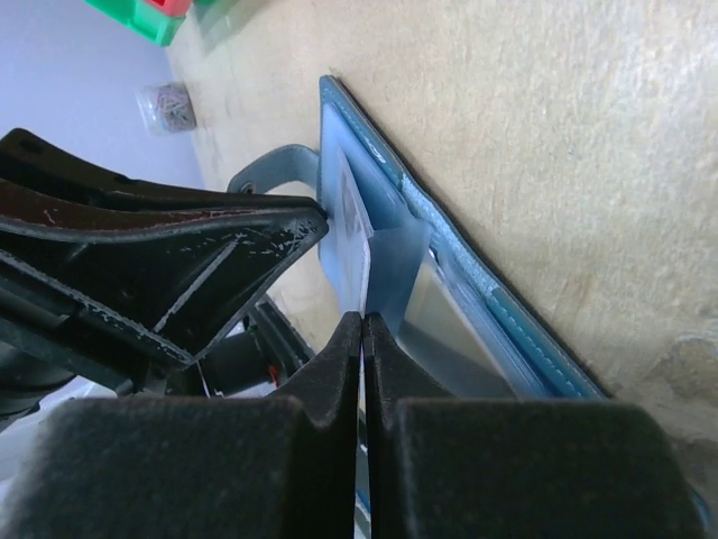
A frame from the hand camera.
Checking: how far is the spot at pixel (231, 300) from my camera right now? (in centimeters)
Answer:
18.6
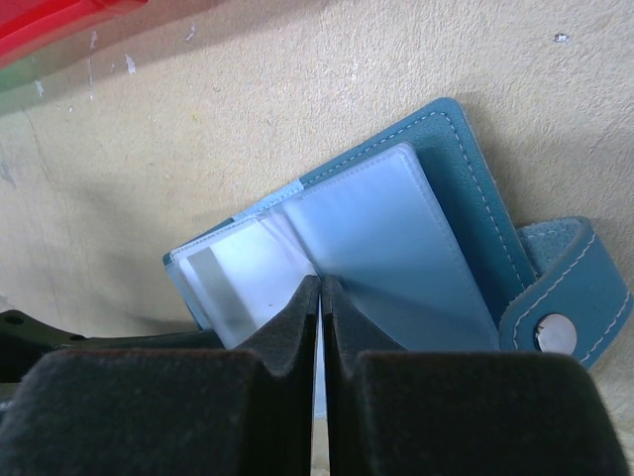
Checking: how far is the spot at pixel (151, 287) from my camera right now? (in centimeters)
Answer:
21.7
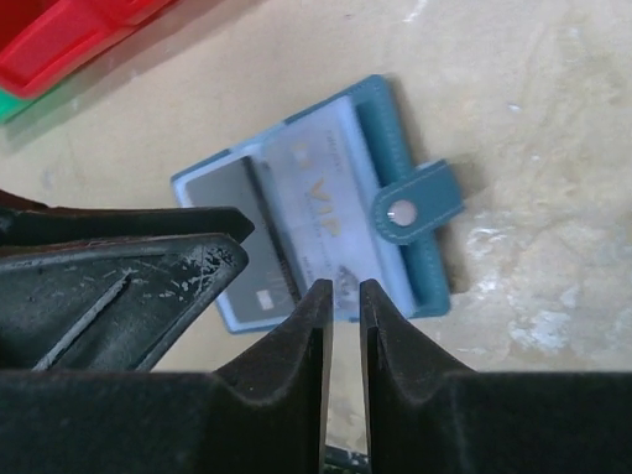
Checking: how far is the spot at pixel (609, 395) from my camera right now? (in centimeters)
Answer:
3.2
